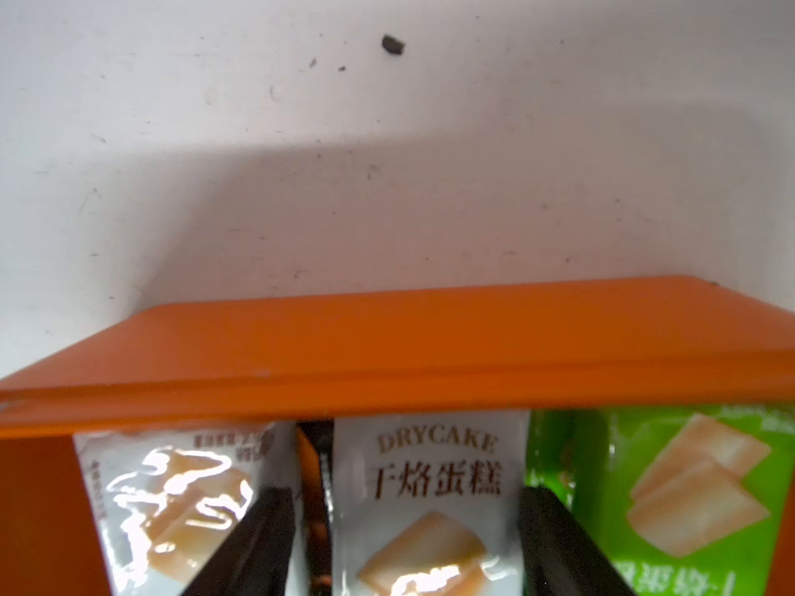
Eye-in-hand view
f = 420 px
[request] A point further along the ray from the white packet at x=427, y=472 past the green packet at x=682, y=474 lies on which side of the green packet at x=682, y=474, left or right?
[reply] right
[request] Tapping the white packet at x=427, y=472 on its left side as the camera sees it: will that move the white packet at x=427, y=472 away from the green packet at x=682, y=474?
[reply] no
